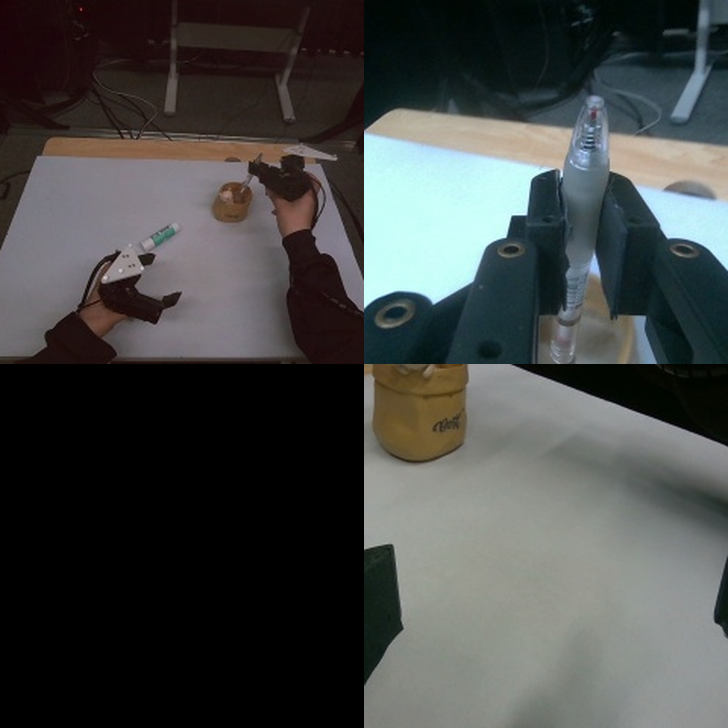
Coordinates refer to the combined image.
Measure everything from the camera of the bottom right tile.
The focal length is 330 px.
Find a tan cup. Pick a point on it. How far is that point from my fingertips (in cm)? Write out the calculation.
Where the fingertips would meet: at (556, 565), depth: about 11.2 cm
Tan cup: at (419, 408), depth: about 26.0 cm
Ahead = object depth - fingertip depth = 26.0 - 11.2 = 14.8 cm
Right of the fingertips: about -9.4 cm
Down from the fingertips: about -11.6 cm
Distance = sqrt(ahead^2 + right^2 + down^2) = sqrt(14.8^2 + (-9.4)^2 + (-11.6)^2) = 21.0 cm
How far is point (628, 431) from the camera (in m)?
0.412
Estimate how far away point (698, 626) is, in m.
0.211
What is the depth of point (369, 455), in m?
0.290
